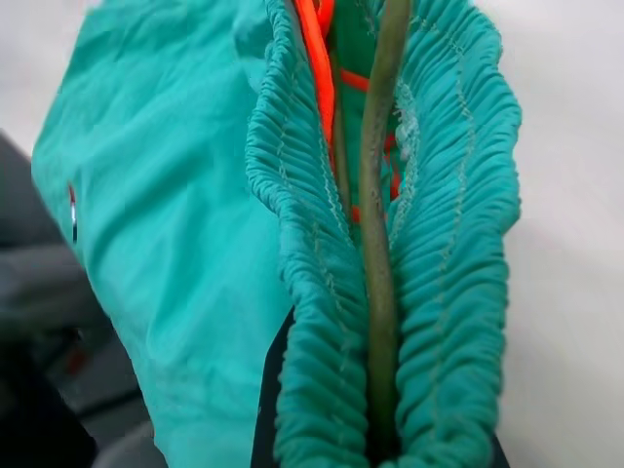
(1) Tell me how far into the scene the surface at (402, 122) sits, measured from the camera.
Solution: Roughly 105 millimeters
(2) How far is the surface at (128, 66) from where the picture was taken?
Solution: Roughly 238 millimeters
(3) distance camera the surface at (202, 306)
Solution: Roughly 145 millimeters
(4) What's the depth to the surface at (321, 68)?
Solution: Roughly 113 millimeters
(5) how far away is the surface at (511, 212) from the camera in this shot
Solution: Roughly 71 millimeters
(6) Do you think the surface at (213, 289) or the surface at (439, 384) is closer to the camera?
Solution: The surface at (439, 384)
(7) Taking depth into account, what's the distance between the surface at (402, 122) and the surface at (213, 289)?
Solution: Roughly 90 millimeters
